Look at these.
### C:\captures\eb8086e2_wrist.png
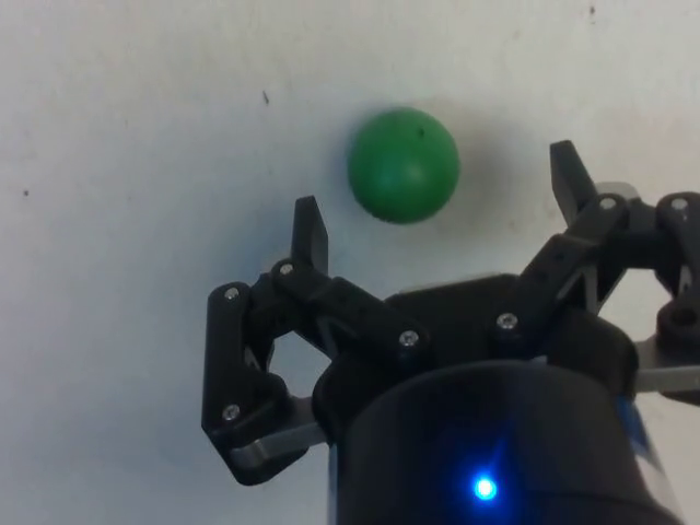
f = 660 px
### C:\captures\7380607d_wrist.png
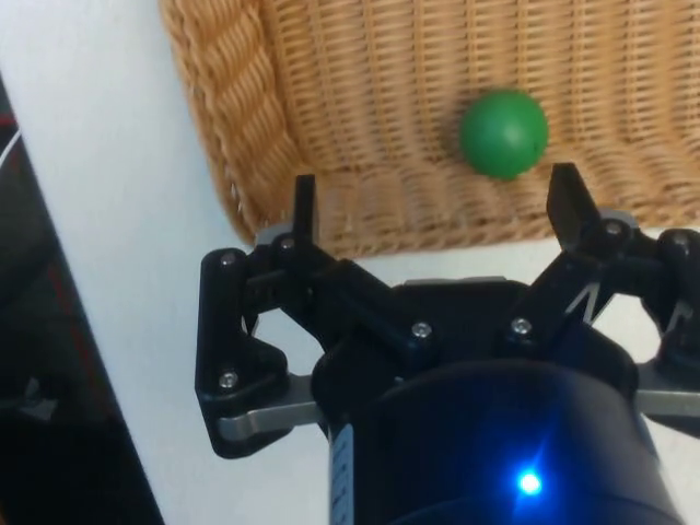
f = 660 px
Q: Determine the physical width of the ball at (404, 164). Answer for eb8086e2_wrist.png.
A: Roughly 0.043 m.
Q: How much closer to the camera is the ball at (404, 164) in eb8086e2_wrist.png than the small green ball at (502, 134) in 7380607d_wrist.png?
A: 0.096 m.
